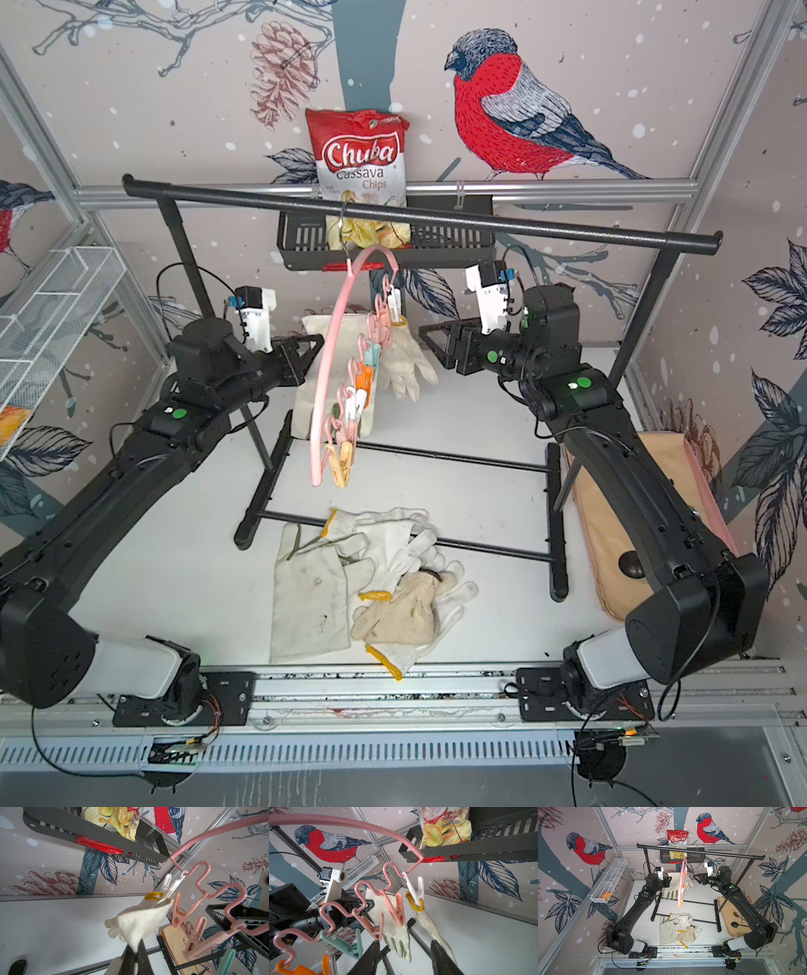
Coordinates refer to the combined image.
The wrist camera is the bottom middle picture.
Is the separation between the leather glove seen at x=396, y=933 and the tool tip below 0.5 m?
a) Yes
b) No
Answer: a
